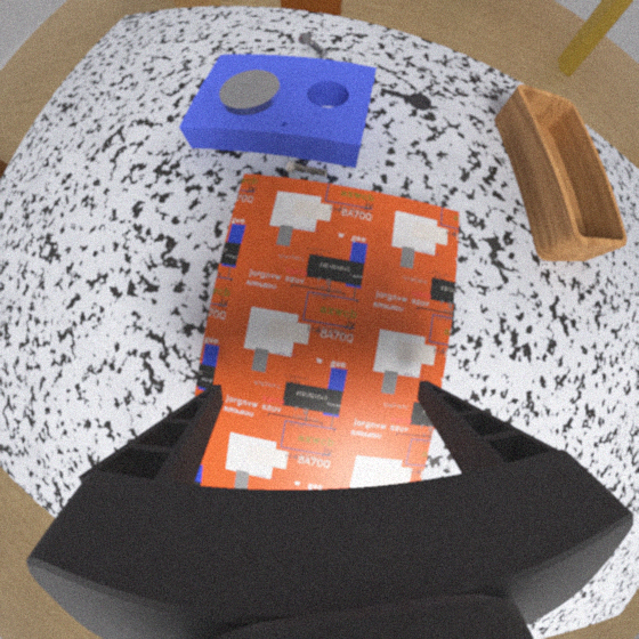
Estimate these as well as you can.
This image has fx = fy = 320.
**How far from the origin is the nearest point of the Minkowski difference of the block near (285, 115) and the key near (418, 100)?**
Approximately 0.008 metres

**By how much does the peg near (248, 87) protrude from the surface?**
Approximately 0.008 metres

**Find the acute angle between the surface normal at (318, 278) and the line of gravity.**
Approximately 0°

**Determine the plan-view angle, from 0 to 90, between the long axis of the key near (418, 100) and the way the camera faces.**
Approximately 65°

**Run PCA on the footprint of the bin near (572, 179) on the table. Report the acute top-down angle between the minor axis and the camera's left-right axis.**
Approximately 7°

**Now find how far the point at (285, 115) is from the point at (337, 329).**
Approximately 0.157 metres

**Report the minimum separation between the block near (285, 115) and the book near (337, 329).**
Approximately 0.030 metres

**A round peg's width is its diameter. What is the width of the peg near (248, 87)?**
Approximately 0.046 metres

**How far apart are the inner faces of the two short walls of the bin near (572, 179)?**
Approximately 0.142 metres

